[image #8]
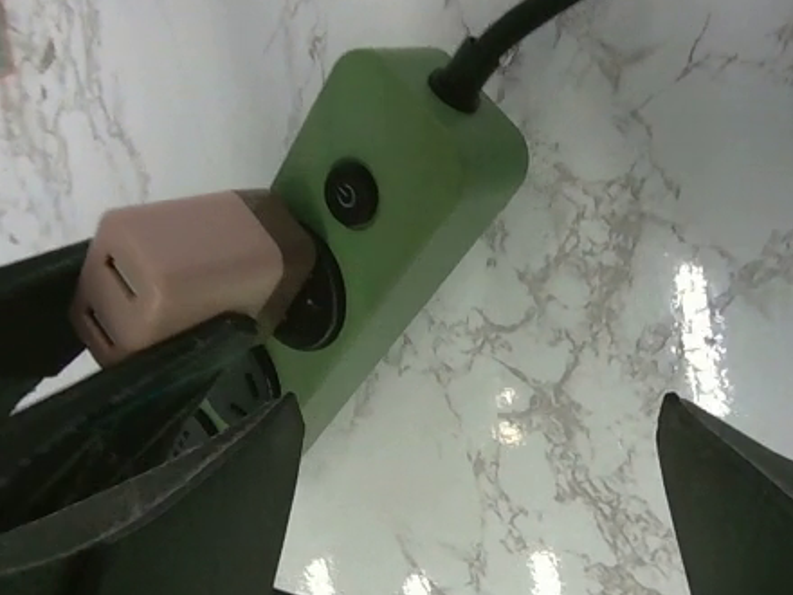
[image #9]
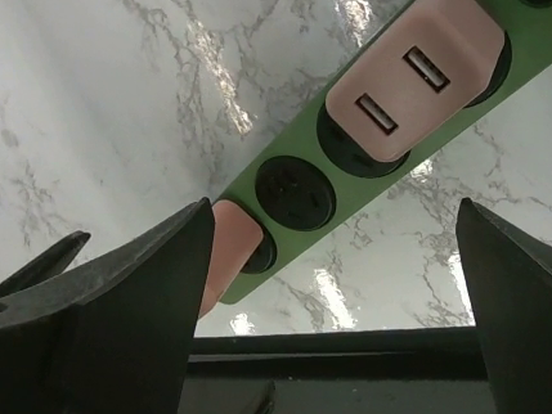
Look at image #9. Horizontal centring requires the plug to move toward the left.
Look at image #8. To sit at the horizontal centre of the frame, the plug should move right.
